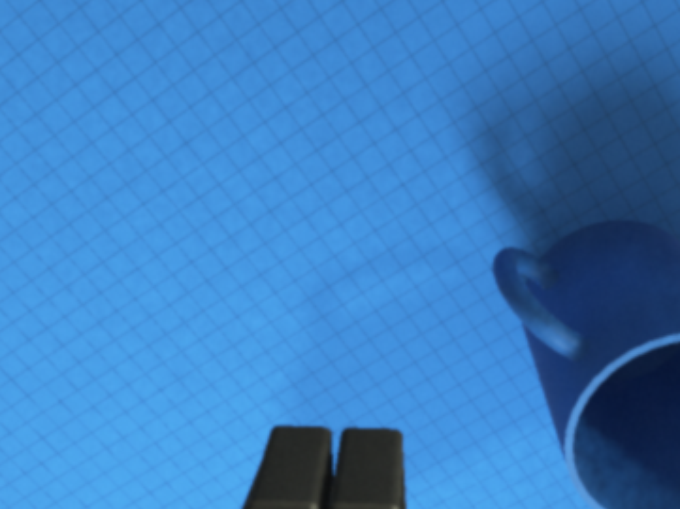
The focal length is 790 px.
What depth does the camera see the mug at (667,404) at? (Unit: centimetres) approximately 36.7 centimetres
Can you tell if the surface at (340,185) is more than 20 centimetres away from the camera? yes
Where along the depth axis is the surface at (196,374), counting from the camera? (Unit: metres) approximately 0.415 metres
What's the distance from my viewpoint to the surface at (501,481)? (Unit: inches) approximately 17.0 inches
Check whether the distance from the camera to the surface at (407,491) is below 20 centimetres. no
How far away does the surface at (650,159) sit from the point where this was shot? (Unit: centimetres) approximately 35.4 centimetres
